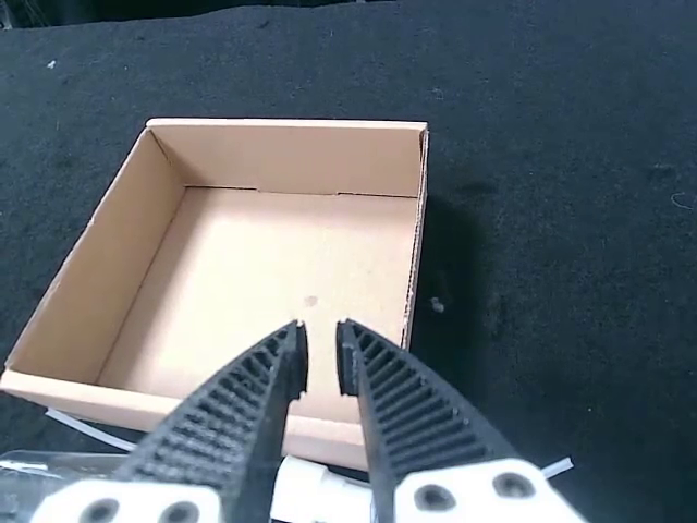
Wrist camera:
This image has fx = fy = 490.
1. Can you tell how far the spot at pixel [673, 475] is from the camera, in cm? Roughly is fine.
18 cm
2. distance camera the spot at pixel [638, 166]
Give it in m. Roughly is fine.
0.25 m
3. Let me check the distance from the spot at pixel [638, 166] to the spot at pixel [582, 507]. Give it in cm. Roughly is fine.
17 cm
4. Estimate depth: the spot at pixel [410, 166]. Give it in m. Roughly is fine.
0.24 m
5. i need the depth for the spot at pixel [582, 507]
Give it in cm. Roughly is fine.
18 cm
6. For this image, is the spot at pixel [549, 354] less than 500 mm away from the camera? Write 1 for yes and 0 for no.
1
